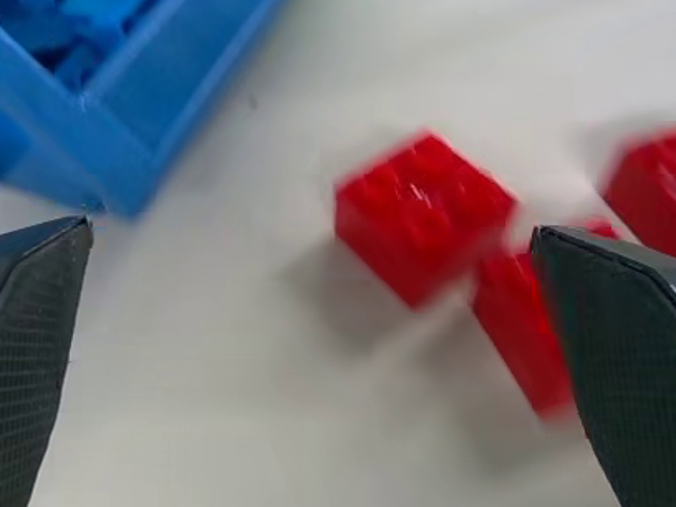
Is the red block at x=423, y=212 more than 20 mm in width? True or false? true
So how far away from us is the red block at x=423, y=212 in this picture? 6.1 in from the camera.
